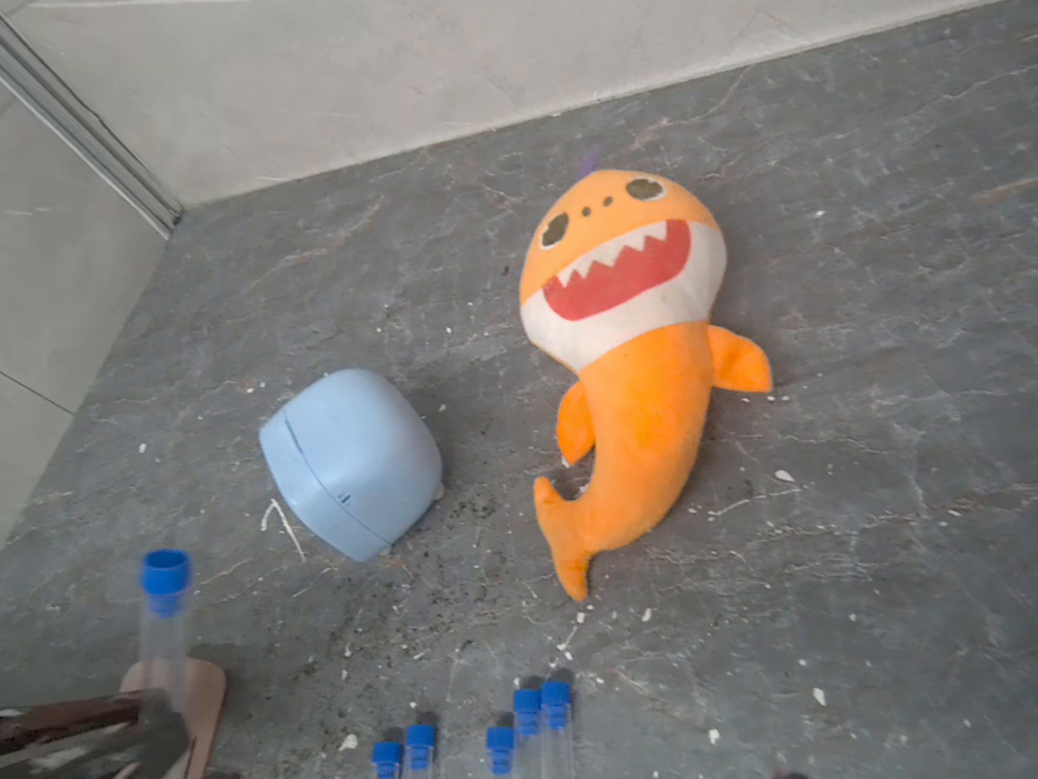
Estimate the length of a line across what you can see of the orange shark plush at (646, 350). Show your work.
True size ≈ 18.2 cm
Edge pixels: (633, 173), (659, 522)
Apparent size = √((659 − 633)² + (522 − 173)²) = 350 px
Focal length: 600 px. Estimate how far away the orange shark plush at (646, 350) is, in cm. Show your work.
Depth = focal length × true size / apparent size = 600 × 18.2 / 350 = 31.2 cm
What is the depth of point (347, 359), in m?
0.515
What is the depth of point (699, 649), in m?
0.303
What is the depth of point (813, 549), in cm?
30.2
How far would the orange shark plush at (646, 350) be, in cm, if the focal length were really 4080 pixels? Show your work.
Depth = focal length × true size / apparent size = 4080 × 18.2 / 350 = 212.2 cm
